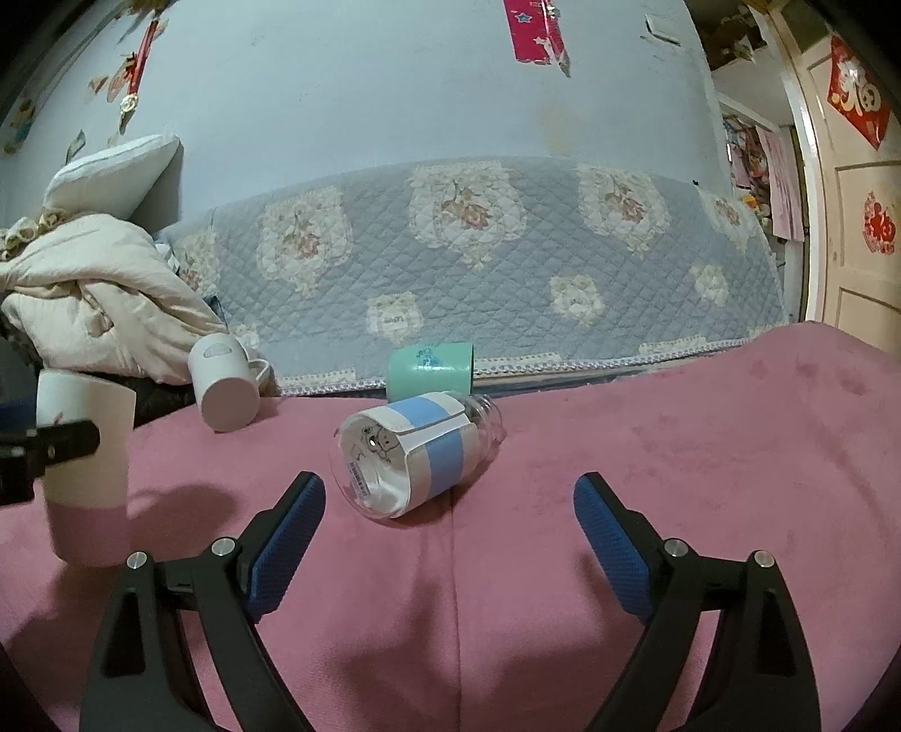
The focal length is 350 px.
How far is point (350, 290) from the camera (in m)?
0.535
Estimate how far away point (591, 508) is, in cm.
9.5
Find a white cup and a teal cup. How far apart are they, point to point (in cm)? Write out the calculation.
White cup: at (226, 379), depth ≈ 30.6 cm
Teal cup: at (429, 367), depth ≈ 34.6 cm
Difference in the image plane ≈ 21.2 cm
Depth difference = 34.6 - 30.6 = 4.0 cm
Straight-line distance = sqrt(difference in the image plane^2 + depth difference^2) = sqrt(21.2^2 + 4.0^2) = 21.6 cm
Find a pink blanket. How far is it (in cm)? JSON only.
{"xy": [477, 614], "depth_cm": 15.5}
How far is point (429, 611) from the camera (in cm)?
16.1
